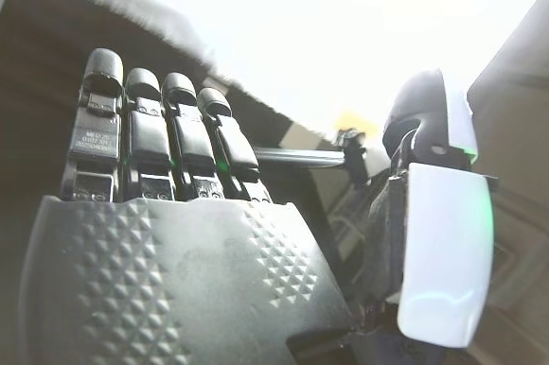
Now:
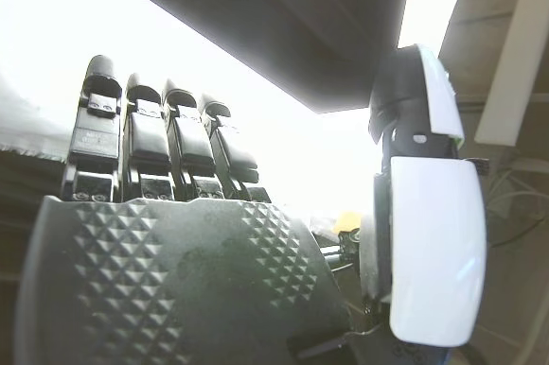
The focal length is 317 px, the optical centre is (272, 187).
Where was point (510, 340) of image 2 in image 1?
[539, 348]
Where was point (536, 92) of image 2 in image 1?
out of view
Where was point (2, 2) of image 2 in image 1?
out of view
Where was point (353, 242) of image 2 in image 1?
[346, 138]
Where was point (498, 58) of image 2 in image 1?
out of view
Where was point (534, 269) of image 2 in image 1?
out of view
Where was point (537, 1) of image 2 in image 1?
out of view
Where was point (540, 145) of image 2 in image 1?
out of view
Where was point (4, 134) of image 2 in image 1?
out of view
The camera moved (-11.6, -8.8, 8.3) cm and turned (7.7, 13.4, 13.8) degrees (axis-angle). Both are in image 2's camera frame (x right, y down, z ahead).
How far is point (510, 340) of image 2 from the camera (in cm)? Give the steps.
In image 1: (539, 348)
Lens distortion: too large to triangulate
Depth by eye ≈ 157.6 cm
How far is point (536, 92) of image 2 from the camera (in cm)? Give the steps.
In image 1: out of view, so can't triangulate
Depth by eye ≈ 186.3 cm
